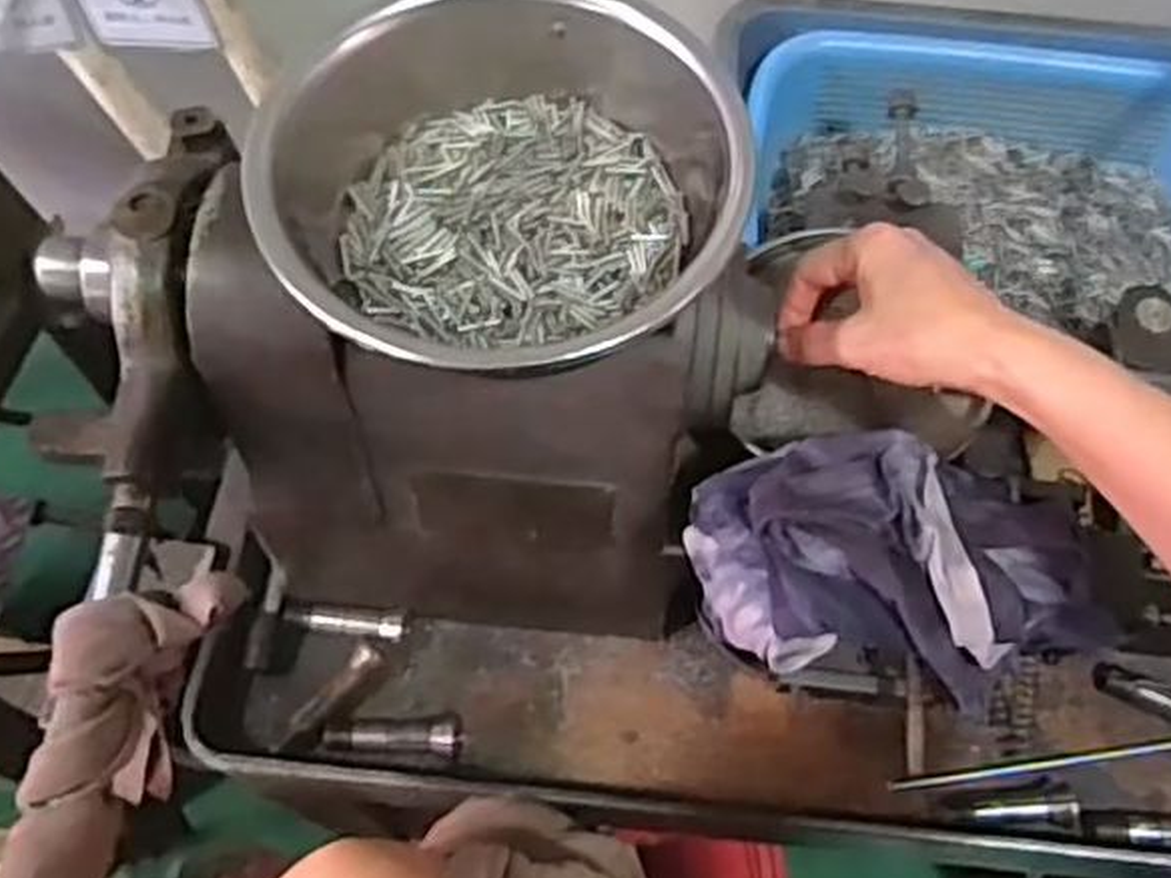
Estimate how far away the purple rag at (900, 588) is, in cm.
48.4
